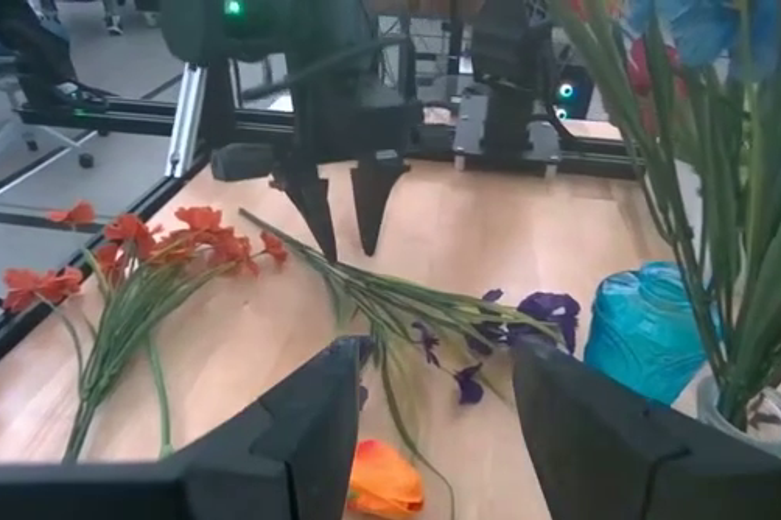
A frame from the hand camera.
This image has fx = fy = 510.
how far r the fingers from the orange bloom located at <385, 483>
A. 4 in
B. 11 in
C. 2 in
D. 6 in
D

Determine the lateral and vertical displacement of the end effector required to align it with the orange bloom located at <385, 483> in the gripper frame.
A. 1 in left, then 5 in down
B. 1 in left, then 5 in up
A

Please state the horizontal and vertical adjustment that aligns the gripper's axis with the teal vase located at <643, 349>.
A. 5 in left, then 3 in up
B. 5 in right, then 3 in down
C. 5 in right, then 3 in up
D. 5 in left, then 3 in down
B

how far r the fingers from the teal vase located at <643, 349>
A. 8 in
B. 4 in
A

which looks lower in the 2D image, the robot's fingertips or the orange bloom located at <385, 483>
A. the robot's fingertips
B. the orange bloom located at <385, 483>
B

